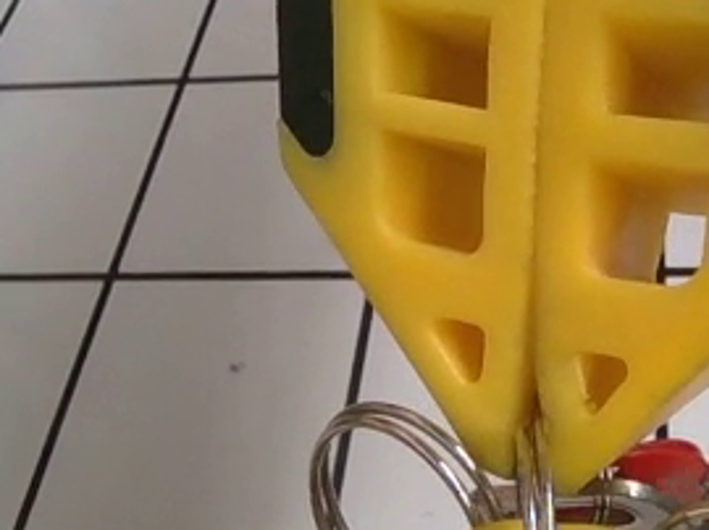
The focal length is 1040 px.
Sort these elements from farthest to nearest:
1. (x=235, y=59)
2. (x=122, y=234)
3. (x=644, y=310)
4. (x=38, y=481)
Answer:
(x=235, y=59)
(x=122, y=234)
(x=38, y=481)
(x=644, y=310)

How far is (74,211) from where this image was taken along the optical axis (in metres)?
0.43

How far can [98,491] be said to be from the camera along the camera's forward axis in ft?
1.16

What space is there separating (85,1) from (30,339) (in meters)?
0.19

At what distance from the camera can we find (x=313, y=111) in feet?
0.32

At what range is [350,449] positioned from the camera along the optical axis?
33.7cm

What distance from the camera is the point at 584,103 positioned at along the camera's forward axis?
0.08 metres

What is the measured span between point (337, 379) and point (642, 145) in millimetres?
277

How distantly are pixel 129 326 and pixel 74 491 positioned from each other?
0.06m

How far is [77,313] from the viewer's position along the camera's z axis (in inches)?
15.64

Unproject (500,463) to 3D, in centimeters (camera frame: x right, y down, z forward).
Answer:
(1.4, 1.8, 9.6)

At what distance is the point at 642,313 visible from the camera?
86mm

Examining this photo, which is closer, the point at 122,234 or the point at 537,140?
the point at 537,140

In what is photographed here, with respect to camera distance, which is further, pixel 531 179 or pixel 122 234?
pixel 122 234

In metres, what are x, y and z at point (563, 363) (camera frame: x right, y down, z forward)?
(0.019, 0.009, 0.091)

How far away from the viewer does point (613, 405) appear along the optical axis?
0.09 m

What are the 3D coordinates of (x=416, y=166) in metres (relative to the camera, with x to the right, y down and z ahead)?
(0.006, -0.009, 0.098)

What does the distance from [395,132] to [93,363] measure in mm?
307

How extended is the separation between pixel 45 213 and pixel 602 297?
0.37 m

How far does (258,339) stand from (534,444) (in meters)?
0.28

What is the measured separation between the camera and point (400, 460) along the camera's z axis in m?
0.33

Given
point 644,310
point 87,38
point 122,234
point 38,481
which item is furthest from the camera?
point 87,38

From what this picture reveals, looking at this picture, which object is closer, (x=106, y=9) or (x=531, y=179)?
(x=531, y=179)
